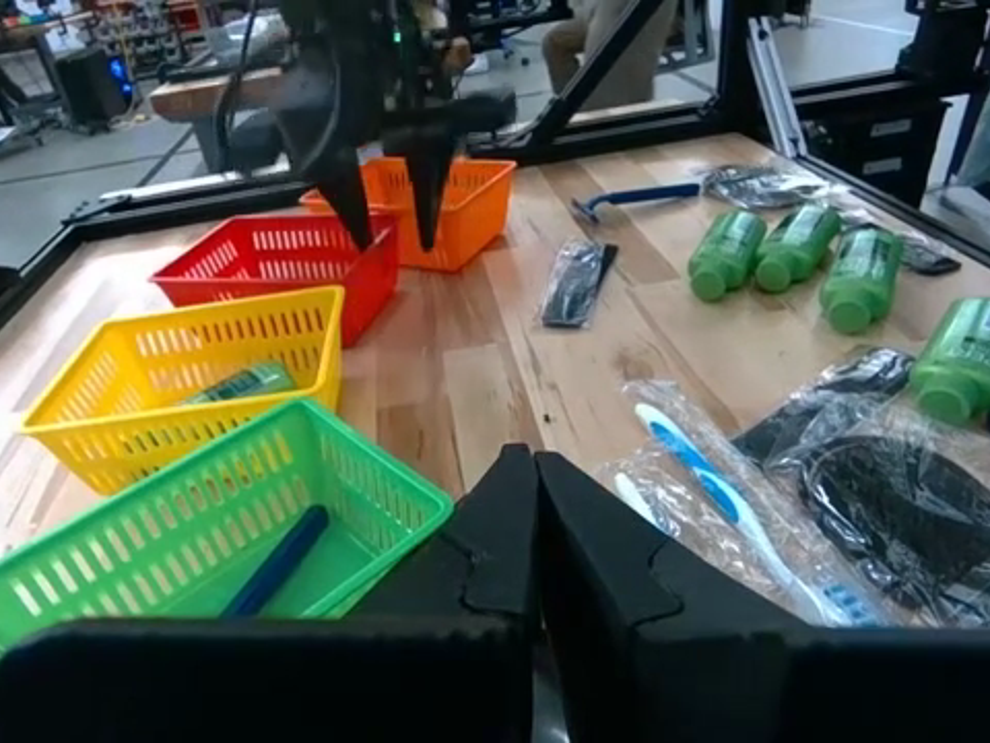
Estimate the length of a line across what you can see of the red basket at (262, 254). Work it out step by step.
True size ≈ 19.2 cm
Edges: (153, 280), (394, 280)
Size in pixels = 394 − 153 = 241 px
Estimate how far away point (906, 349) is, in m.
0.407
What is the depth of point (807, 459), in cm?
33.0
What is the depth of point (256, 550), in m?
0.346
